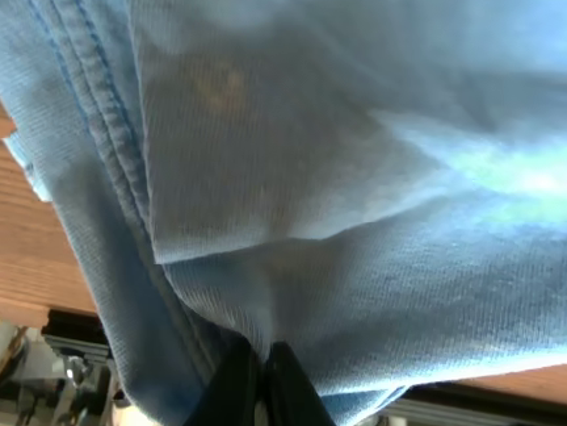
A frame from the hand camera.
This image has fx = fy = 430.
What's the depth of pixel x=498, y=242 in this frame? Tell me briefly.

Along the camera's viewing axis, pixel x=498, y=242 is 5.1 inches out.

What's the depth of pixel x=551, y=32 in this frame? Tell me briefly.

Along the camera's viewing axis, pixel x=551, y=32 is 4.3 inches out.

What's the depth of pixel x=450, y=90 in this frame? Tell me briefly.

Along the camera's viewing axis, pixel x=450, y=90 is 4.7 inches out.

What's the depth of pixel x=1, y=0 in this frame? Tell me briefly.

Along the camera's viewing axis, pixel x=1, y=0 is 4.2 inches out.

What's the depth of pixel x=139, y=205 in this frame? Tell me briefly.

Along the camera's viewing axis, pixel x=139, y=205 is 4.4 inches out.

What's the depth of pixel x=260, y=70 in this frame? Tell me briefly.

Along the camera's viewing axis, pixel x=260, y=70 is 4.5 inches out.

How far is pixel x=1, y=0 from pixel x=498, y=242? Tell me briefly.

The estimated distance from pixel x=498, y=242 to pixel x=1, y=0 is 6.0 inches.

